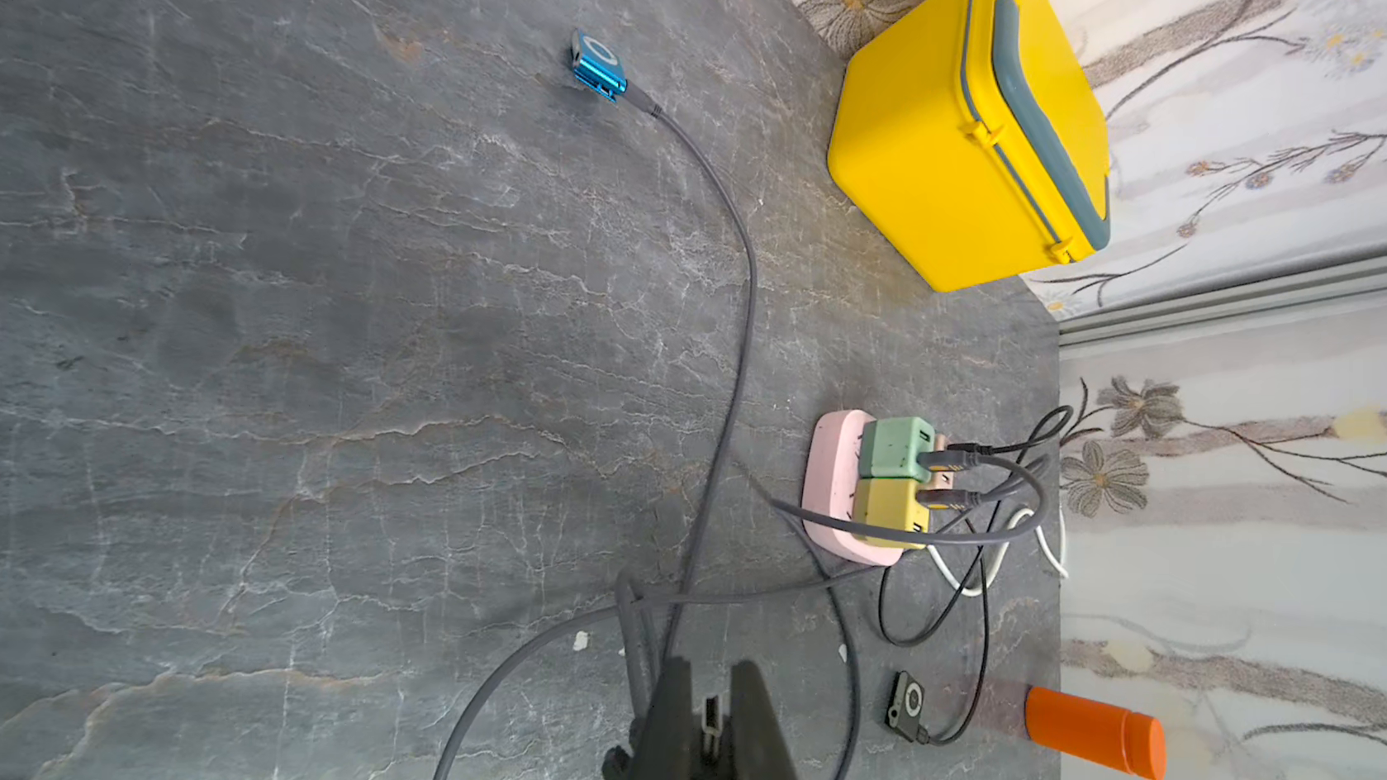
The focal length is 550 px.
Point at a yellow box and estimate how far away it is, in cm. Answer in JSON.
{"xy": [971, 156], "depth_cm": 42.0}
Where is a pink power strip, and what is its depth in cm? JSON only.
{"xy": [838, 431], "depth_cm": 40.8}
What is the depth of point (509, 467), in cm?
27.5
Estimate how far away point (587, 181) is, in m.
0.326
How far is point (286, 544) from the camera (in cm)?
21.6
